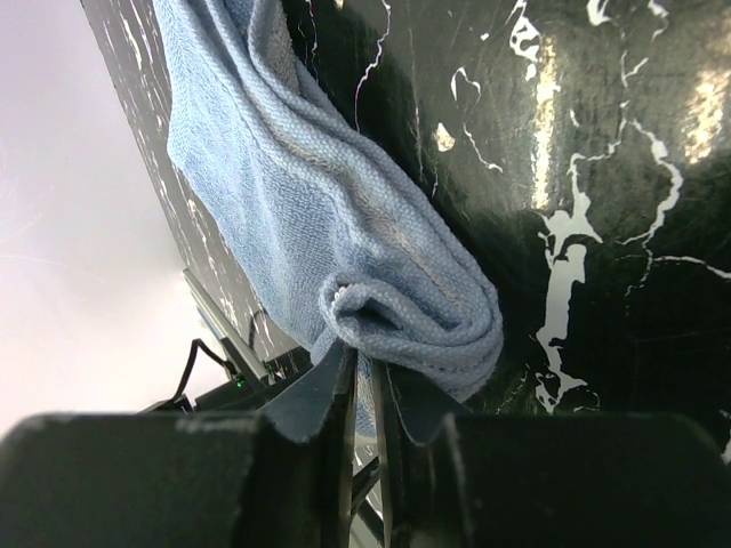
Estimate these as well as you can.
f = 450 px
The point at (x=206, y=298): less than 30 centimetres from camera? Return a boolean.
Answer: false
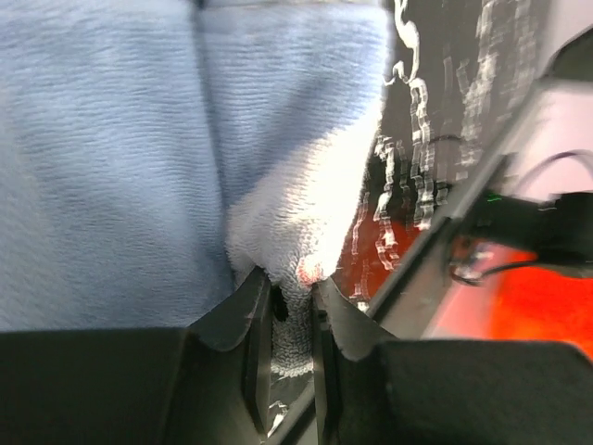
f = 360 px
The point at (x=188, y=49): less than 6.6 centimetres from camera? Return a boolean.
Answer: false
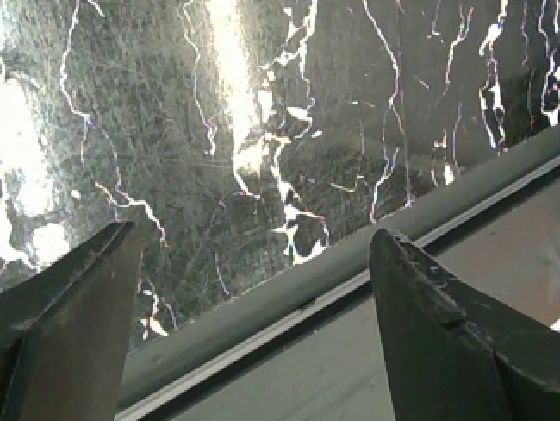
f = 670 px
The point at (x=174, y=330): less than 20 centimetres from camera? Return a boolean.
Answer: false
